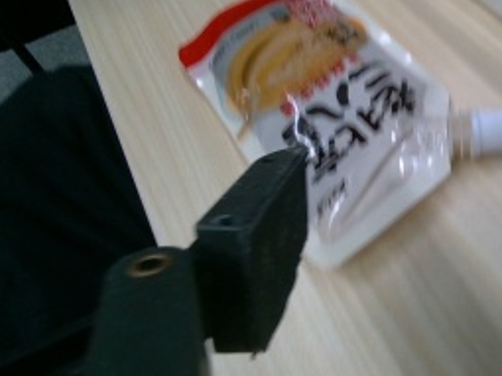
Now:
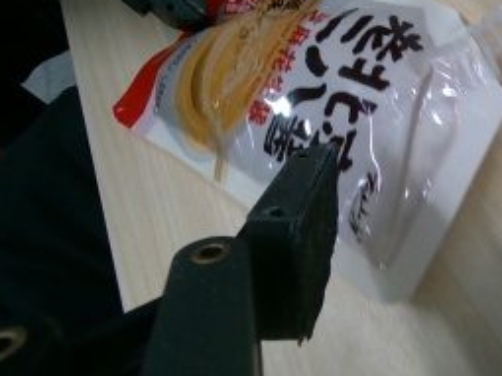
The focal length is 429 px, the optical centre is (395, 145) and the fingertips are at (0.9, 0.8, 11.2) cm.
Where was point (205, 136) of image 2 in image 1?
[242, 104]
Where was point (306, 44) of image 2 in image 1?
[340, 75]
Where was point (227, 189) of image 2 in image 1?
[243, 150]
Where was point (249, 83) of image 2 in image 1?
[289, 83]
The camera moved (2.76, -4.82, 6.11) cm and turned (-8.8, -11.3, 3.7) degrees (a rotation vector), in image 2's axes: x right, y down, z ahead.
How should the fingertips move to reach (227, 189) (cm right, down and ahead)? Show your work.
Same point in image 1: (243, 150)
Lens distortion: small
Corrected for the turn = (243, 150) rotated by (8.8, 11.3, -3.7) degrees = (331, 92)
Shift in x = 331 - 227 = 104 px
Pixels from centre = 331 - 395 = -64 px
Depth = (focal length * move right - pixels from centre * move ahead) / shift = (429 * 2.76 - (-64) * 6.11) / 104 = (1184.04 - (-391.04)) / 104 = 1575.08 / 104 = 15.1 cm
Right of the camera = (x - centre x) * depth / focal length = (227 - 395) * 15.1 / 429 = -5.9 cm
Down from the camera = (y - centre y) * depth / focal length = (189 - 145) * 15.1 / 429 = 1.5 cm
From the fingertips = (right, down, depth) - fingertips = (-5.9, 1.5, 15.1) - (0.9, 0.8, 11.2) = (-6.8, 0.7, 3.9) cm
Between the fingers? no
